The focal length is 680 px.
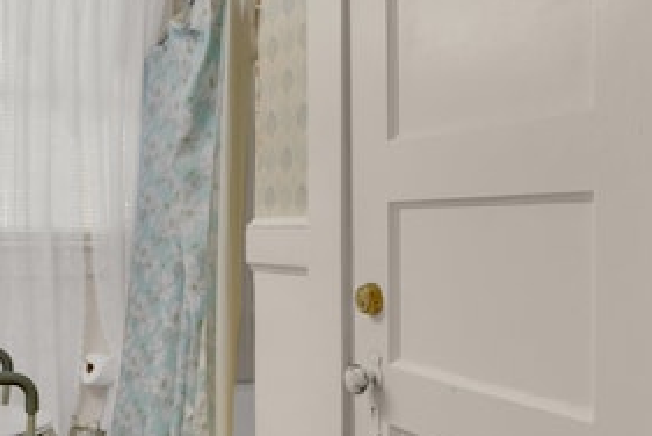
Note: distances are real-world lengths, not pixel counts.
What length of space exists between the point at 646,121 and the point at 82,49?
2473 millimetres

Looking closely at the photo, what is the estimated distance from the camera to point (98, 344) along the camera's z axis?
111 inches

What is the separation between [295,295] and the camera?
58.7 inches

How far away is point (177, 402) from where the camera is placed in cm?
204

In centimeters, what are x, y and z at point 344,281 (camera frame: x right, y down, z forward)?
(4, 12, 130)

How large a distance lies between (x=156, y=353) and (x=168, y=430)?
252 mm

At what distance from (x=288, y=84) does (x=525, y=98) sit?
690 millimetres

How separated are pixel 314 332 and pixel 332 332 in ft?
0.26

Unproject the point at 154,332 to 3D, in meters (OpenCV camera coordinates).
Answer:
(-0.58, 0.39, 2.31)

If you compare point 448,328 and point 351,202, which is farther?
point 351,202

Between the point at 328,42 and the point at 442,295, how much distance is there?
0.56 m

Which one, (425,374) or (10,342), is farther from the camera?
(10,342)

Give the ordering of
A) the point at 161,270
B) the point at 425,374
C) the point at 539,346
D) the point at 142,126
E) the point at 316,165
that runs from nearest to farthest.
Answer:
the point at 539,346 < the point at 425,374 < the point at 316,165 < the point at 161,270 < the point at 142,126

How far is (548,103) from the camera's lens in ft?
3.04

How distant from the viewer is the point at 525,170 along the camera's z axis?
94 centimetres

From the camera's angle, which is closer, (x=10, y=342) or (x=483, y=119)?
(x=483, y=119)

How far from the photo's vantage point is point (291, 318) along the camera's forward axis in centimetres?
150

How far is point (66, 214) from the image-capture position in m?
2.76

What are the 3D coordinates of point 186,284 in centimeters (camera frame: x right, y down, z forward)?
(-41, 20, 204)

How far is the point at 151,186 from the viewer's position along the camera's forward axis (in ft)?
8.25

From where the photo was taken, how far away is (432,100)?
1.13 m

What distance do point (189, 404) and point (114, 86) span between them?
1.45 m

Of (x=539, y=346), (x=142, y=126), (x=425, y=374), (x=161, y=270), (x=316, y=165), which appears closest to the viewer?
(x=539, y=346)
